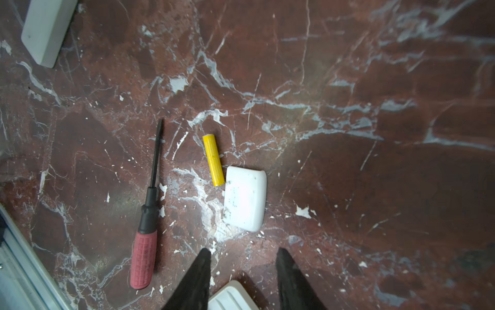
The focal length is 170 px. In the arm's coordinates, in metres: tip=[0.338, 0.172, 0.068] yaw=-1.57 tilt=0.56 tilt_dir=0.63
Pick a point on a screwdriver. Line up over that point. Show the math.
Screwdriver: pixel (145, 241)
Spot straight below the gripper: (261, 219)
Error right in the image ≈ -0.116 m
Error up in the image ≈ -0.030 m
Image right, in the arm's axes = (cos(yaw), sin(yaw)) = (cos(-1.57), sin(-1.57)) = (0.001, -1.000)
Image up, in the arm's axes = (-sin(yaw), cos(yaw)) = (1.000, 0.001)
Move = error right × image right + error up × image up = -0.116 × (0.001, -1.000) + (-0.030) × (1.000, 0.001) = (-0.030, 0.116) m
Goal = tip + move = (0.338, 0.172) + (-0.030, 0.116) = (0.308, 0.288) m
Distance to move = √((-0.030)² + 0.116²) = 0.120 m
Lined up already (within 0.02 m)? 0.120 ≥ 0.02, so no
